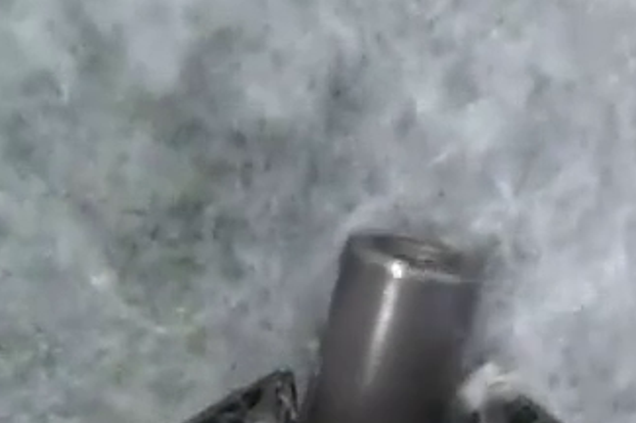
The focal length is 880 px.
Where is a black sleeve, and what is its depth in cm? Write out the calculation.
Position in the image: (392, 343)
Endpoints: (318, 362), (453, 397)
Size in pixels = sqrt((453 - 318)**2 + (397 - 362)**2) = 139 px
Actual size ~ 1.9 cm
Depth = focal length * actual size / size in pixels = 880 * 1.9 / 139 = 12.0 cm
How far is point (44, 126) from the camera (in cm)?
12.0
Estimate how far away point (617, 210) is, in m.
0.122
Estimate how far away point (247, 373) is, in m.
0.127
